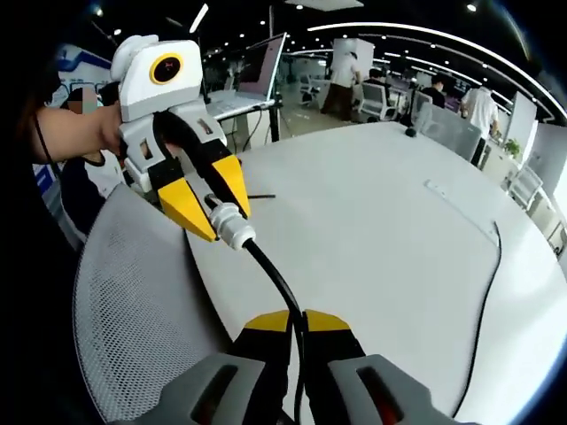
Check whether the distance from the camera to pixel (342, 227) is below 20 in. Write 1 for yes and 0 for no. 1
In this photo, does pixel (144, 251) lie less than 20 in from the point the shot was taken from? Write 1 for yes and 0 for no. 1
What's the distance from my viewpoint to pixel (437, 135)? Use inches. 30.7 in
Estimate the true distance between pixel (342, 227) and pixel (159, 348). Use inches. 13.3 in
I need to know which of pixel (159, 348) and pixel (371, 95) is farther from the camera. pixel (371, 95)
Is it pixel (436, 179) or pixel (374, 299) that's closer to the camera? pixel (374, 299)
